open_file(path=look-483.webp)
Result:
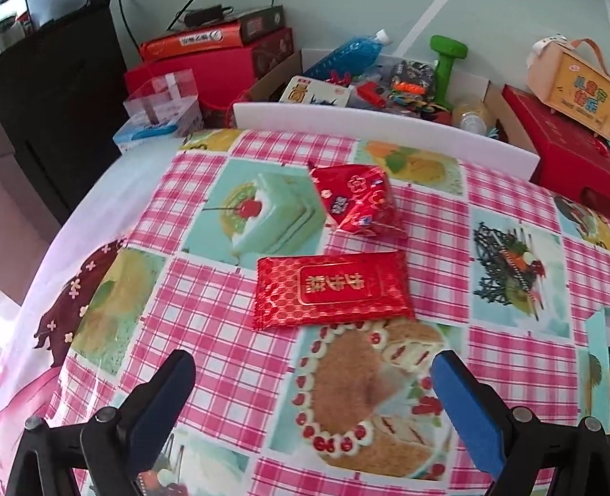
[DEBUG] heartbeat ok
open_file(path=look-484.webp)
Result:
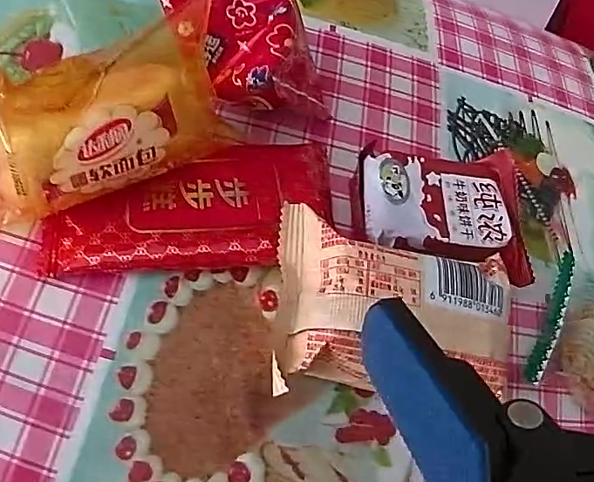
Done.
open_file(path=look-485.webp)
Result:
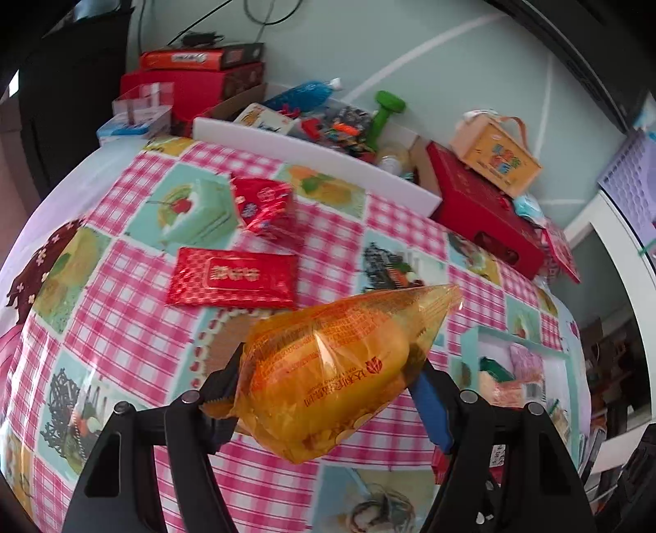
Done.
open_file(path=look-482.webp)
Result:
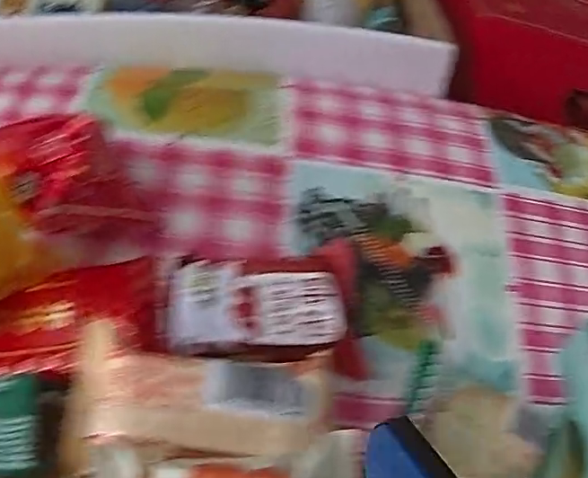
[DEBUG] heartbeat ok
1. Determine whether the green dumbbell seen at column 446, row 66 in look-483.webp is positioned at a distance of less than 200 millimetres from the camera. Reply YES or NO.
NO
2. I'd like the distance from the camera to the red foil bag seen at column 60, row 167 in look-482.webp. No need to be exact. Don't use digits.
two hundred thirteen millimetres
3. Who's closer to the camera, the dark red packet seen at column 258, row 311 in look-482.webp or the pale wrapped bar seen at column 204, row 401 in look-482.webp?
the pale wrapped bar
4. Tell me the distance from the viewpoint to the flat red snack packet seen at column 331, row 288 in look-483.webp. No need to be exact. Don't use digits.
two hundred eight millimetres
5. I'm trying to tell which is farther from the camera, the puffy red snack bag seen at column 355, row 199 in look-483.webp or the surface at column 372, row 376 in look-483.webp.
the puffy red snack bag seen at column 355, row 199 in look-483.webp
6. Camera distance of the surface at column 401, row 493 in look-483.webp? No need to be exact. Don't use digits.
one hundred twenty-seven millimetres
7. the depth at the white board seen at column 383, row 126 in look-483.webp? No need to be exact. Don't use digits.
three hundred twenty millimetres
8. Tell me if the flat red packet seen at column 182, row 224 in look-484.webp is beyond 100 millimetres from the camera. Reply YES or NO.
YES
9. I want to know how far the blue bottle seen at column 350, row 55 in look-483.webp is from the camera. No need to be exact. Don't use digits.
four hundred fifty-six millimetres
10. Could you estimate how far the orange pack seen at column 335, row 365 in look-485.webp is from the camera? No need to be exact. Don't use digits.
eighty millimetres
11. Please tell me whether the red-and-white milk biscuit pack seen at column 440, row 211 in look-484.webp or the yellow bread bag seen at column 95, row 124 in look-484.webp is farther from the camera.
the red-and-white milk biscuit pack
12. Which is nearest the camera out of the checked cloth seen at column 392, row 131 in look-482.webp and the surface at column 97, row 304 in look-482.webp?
the surface at column 97, row 304 in look-482.webp
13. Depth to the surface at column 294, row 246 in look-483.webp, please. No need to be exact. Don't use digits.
two hundred forty-three millimetres
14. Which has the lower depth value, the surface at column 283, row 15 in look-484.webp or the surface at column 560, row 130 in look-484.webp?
the surface at column 283, row 15 in look-484.webp
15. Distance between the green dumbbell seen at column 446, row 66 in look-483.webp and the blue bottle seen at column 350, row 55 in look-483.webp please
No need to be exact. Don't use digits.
one hundred eighty-five millimetres
